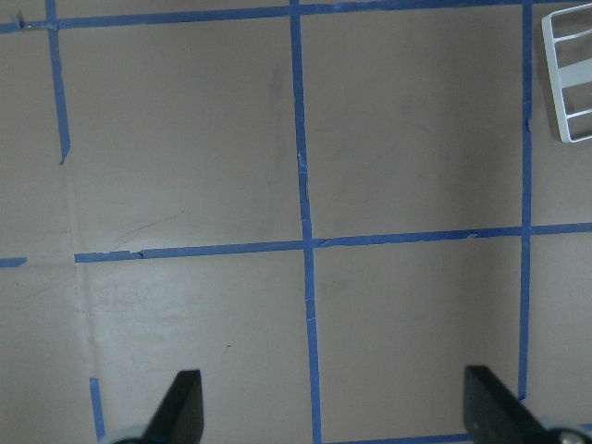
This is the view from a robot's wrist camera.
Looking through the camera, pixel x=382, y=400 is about 49 cm away.
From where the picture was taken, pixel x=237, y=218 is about 46 cm away.
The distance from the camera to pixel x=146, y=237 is 46 cm.
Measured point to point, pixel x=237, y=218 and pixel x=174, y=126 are 12 cm apart.
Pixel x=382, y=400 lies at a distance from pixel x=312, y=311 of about 13 cm.
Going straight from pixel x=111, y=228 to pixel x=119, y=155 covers 8 cm.
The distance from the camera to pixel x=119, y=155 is 45 cm.
